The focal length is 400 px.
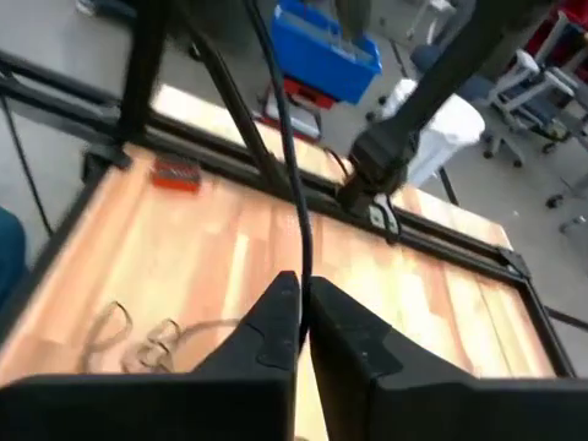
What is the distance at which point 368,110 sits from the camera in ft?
9.375

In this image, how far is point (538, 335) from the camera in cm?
68.5

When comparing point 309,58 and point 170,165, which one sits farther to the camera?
point 309,58

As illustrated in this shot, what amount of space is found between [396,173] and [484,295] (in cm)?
28.2

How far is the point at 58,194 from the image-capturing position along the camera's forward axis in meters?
1.308

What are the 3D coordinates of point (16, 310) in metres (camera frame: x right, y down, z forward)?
(-0.258, 0.084, 0.348)

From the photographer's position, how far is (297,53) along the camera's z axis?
183.3 cm

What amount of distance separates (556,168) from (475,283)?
12.671 feet

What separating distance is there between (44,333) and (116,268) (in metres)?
0.097

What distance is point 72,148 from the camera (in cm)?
145.5

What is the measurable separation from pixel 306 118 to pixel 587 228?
237.8 centimetres

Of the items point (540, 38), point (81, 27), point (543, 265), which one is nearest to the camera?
point (81, 27)

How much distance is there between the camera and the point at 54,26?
1.888m

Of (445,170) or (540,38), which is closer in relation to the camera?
(445,170)

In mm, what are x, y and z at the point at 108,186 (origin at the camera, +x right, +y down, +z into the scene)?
(-237, -43, 489)

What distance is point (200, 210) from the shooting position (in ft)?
1.748

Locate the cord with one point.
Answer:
(305,246)

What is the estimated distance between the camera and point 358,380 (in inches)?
2.57
